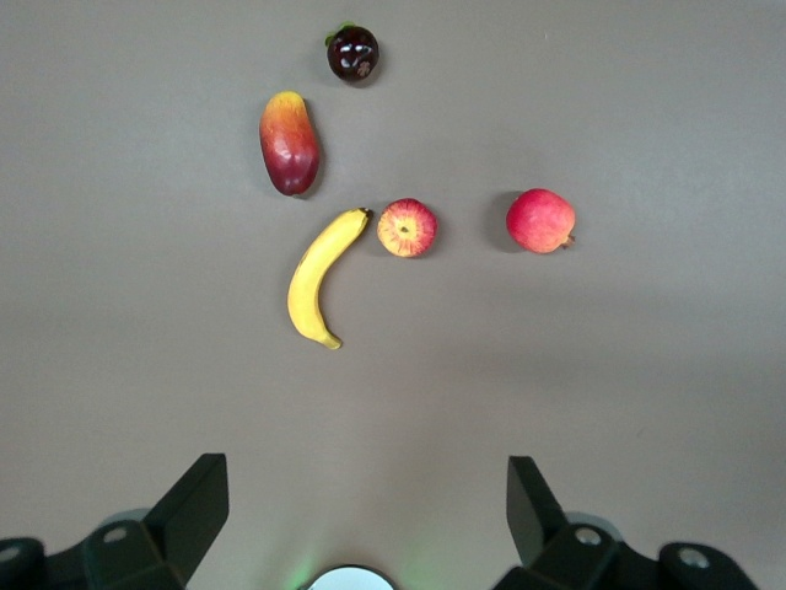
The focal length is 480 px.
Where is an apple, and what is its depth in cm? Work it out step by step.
Pixel: (408, 221)
Edges: (382, 212), (430, 244)
Size in the image = √((430 - 382)² + (244 - 212)²) = 58 px
Actual size ≈ 6.9 cm
Depth = focal length × actual size / size in the image = 480 × 6.9 / 58 = 57.1 cm
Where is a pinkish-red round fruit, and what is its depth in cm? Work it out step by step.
Pixel: (542, 220)
Edges: (506, 220), (574, 220)
Size in the image = 574 - 506 = 68 px
Actual size ≈ 7.8 cm
Depth = focal length × actual size / size in the image = 480 × 7.8 / 68 = 55.1 cm
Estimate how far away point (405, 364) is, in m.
0.662
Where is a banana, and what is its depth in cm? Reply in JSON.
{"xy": [348, 226], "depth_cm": 59.5}
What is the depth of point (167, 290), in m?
0.654
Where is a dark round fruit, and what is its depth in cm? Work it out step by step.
Pixel: (353, 49)
Edges: (333, 72), (371, 33)
Size in the image = √((371 - 333)² + (72 - 33)²) = 54 px
Actual size ≈ 6.1 cm
Depth = focal length × actual size / size in the image = 480 × 6.1 / 54 = 54.2 cm
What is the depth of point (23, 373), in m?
0.680
